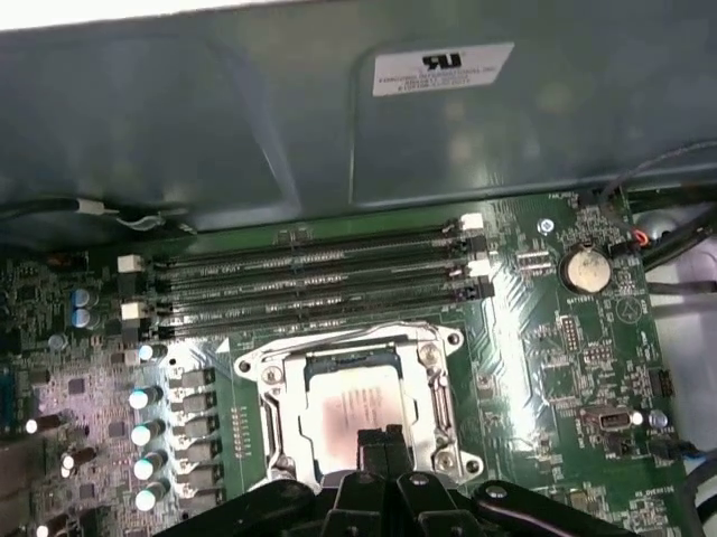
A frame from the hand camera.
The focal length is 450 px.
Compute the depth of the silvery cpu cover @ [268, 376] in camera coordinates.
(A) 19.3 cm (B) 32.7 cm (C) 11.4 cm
A
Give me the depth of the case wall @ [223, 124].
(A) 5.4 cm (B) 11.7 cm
B
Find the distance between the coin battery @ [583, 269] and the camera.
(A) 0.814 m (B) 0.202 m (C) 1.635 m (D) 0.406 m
B
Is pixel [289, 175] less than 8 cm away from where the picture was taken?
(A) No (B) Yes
A
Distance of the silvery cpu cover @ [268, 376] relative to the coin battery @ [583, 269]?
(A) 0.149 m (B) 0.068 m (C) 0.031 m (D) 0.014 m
A
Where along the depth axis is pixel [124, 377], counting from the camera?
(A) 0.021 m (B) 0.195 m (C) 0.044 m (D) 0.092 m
B
